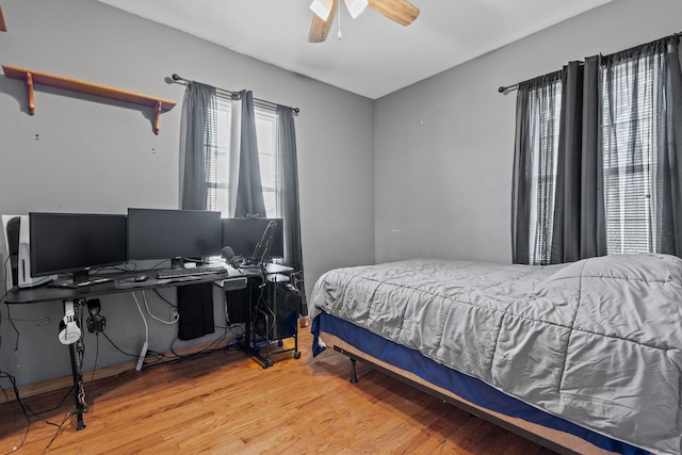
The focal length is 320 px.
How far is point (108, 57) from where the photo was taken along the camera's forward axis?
8.05ft

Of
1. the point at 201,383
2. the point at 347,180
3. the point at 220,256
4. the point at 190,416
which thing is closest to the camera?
the point at 190,416

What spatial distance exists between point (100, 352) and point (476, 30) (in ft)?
13.2

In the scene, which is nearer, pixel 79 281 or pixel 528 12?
pixel 79 281

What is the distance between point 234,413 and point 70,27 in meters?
2.87

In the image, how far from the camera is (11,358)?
210 cm

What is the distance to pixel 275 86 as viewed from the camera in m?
3.43

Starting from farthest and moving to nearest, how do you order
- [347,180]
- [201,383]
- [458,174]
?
[347,180]
[458,174]
[201,383]

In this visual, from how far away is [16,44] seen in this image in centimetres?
213

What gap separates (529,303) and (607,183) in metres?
1.64

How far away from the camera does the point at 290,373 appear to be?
2428 mm

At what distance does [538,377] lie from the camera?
132cm

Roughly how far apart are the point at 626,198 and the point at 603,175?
0.73 feet

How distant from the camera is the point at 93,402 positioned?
205 centimetres

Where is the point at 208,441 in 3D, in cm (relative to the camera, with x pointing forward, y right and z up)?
(167, -68, -110)

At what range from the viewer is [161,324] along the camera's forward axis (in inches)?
105

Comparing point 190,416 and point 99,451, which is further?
point 190,416

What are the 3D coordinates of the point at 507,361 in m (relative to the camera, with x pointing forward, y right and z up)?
(1.41, 0.72, -0.58)

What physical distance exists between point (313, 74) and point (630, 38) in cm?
276

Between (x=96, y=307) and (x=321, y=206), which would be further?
(x=321, y=206)

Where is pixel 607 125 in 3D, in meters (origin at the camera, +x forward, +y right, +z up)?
(2.43, 2.00, 0.77)

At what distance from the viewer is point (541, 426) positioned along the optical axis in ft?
4.44

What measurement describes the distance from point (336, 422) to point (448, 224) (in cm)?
242
